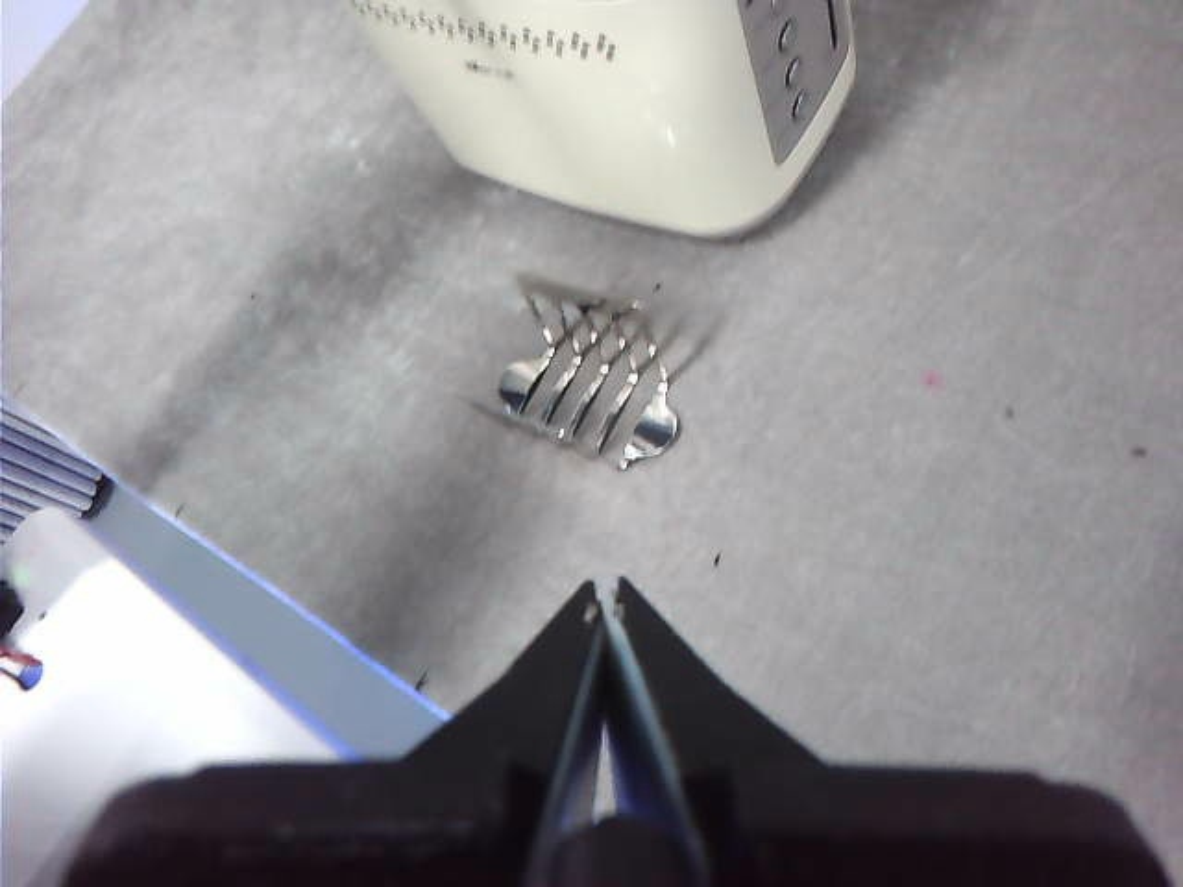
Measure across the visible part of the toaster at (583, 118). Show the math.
Actual size: about 23.1 cm
Endpoints: (427, 118), (836, 118)
Size in pixels = 836 - 427 = 409 px
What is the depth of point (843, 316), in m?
0.428
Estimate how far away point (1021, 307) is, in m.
0.399
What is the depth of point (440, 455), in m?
0.477
